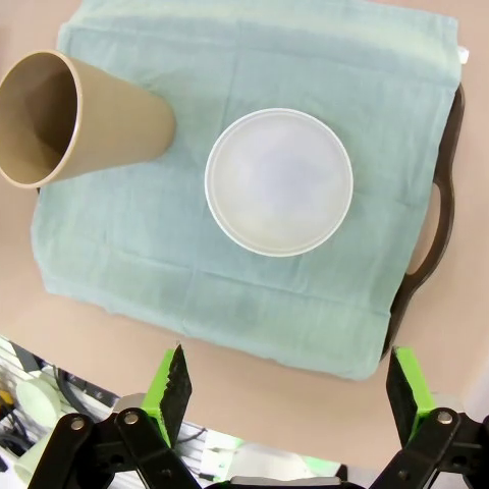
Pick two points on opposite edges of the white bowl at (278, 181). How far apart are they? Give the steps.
Actual size ≈ 11.8 cm
Edges: (278, 108), (278, 257)
Size in the image = 257 − 108 = 149 px
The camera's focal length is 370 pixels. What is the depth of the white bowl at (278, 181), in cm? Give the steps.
Distance = focal length × actual size ÷ size in the image = 370 × 11.8 ÷ 149 = 29.3 cm
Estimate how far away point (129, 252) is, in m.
0.365
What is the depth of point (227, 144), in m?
0.283
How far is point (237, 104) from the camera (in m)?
0.314
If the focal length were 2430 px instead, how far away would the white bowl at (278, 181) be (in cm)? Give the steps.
Distance = focal length × actual size ÷ size in the image = 2430 × 11.8 ÷ 149 = 192.4 cm
